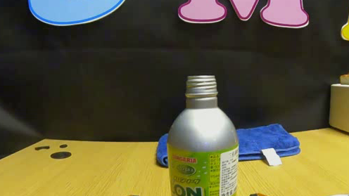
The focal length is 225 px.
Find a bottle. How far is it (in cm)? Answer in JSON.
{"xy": [202, 169], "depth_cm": 16.0}
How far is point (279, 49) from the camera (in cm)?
54.6
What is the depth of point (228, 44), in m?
0.53
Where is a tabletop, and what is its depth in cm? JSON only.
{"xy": [26, 189], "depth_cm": 24.8}
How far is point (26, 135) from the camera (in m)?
0.51
